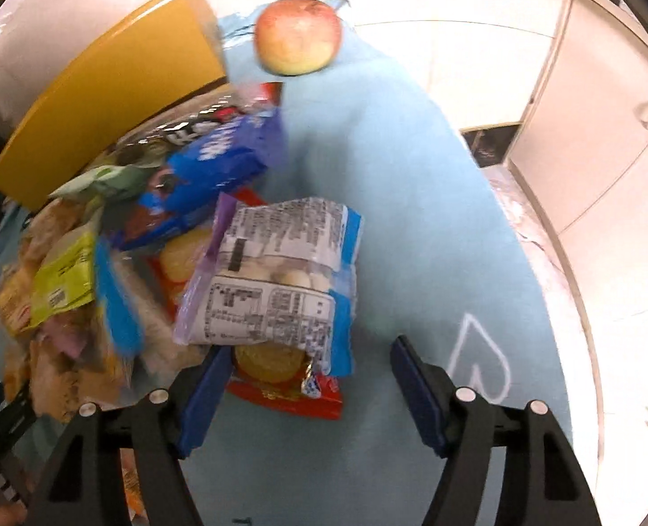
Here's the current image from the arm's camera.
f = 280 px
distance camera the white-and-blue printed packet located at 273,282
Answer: 3.6 in
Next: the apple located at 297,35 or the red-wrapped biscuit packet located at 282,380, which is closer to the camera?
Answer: the red-wrapped biscuit packet
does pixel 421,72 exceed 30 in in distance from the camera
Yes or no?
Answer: no
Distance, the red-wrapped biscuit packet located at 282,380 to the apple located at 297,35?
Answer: 9.0 in
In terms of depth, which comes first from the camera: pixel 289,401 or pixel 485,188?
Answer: pixel 289,401
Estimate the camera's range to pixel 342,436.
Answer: 4.3 in
